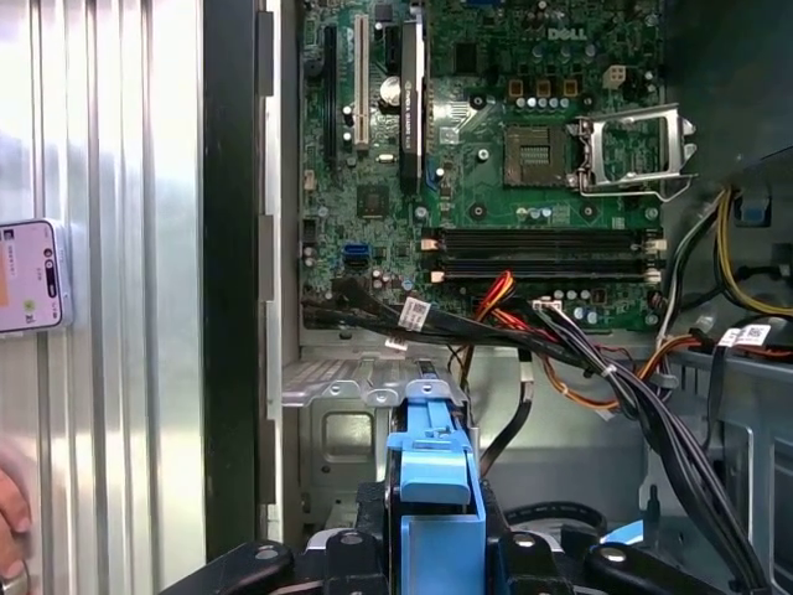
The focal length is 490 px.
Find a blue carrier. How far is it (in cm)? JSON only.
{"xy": [430, 497], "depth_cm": 12.0}
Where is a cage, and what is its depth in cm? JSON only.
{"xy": [341, 428], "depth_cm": 34.7}
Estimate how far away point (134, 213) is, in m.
0.350
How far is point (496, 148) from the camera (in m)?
0.333
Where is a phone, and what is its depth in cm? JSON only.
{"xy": [27, 277], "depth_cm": 34.0}
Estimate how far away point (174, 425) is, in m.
0.352
